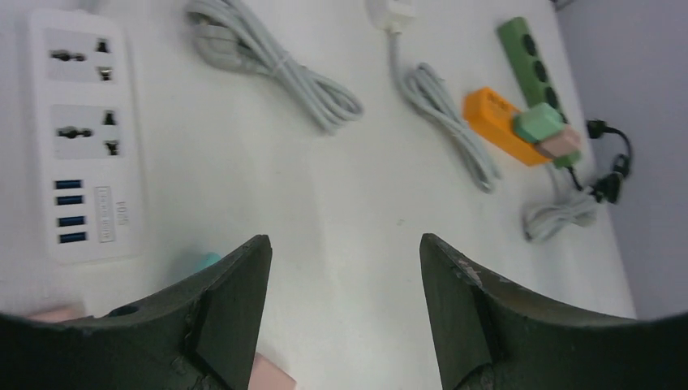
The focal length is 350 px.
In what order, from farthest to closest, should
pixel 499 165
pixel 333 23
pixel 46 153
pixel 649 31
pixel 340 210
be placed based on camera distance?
pixel 649 31
pixel 499 165
pixel 333 23
pixel 340 210
pixel 46 153

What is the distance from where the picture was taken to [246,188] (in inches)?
11.33

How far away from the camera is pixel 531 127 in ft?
1.467

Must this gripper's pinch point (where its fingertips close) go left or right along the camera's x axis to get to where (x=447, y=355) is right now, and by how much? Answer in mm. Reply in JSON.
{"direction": "right", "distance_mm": 33}

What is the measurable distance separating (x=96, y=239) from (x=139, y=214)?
0.026 meters

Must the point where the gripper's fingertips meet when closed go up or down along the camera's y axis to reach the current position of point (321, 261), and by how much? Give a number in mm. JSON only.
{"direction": "down", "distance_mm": 39}

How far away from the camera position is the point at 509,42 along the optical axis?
54.6cm

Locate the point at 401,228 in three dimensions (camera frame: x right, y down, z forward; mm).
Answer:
(54, 34, 369)

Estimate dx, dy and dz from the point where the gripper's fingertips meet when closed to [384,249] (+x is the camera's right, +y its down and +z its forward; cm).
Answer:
(3.7, 3.4, 20.3)

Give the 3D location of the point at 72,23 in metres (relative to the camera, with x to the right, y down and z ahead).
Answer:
(-0.174, -0.108, 0.218)

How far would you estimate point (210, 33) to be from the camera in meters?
0.267

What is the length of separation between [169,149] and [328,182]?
0.137 metres

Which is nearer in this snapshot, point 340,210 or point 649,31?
point 340,210

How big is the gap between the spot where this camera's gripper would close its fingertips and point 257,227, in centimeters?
15.6

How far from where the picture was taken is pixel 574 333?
4.8 cm

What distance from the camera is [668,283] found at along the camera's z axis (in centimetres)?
64.7

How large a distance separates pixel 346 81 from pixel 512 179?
11.13 inches

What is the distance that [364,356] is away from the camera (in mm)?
316

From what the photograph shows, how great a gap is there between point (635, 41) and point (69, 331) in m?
0.890

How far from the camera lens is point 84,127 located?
21.1 cm

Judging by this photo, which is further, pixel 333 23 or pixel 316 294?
pixel 333 23

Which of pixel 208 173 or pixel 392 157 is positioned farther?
pixel 392 157

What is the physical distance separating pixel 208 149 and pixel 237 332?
207 mm

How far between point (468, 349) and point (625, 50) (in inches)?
32.49

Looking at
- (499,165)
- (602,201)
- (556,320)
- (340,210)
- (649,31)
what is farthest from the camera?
(649,31)

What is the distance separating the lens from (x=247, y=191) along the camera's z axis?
0.944 feet

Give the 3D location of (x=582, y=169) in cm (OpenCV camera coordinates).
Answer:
(41.9, -4.8, 62.4)
